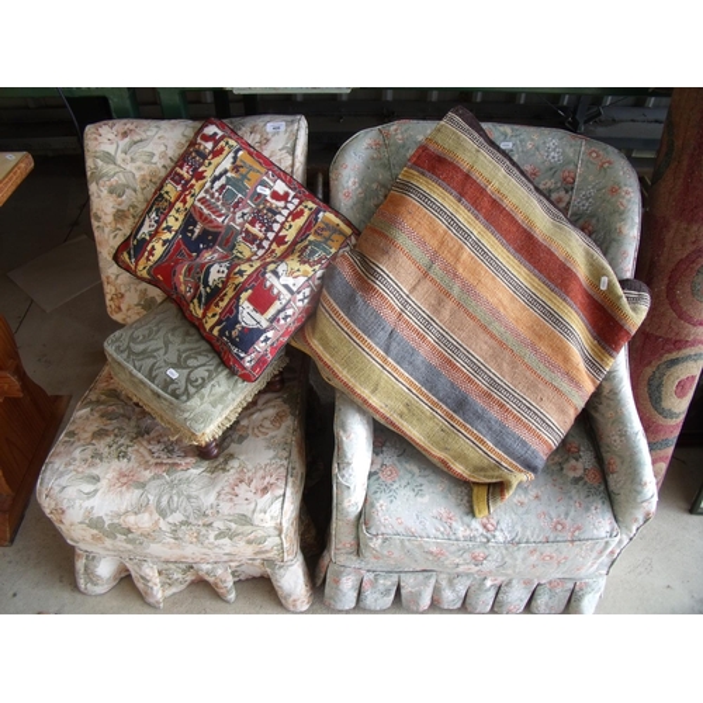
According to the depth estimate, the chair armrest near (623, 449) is 1.72 m from the camera.
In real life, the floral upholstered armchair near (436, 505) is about 0.89 m long.
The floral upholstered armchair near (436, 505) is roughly 0.58 m across.
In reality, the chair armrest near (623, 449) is 0.08 m wide.
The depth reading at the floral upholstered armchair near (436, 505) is 1.74 m.
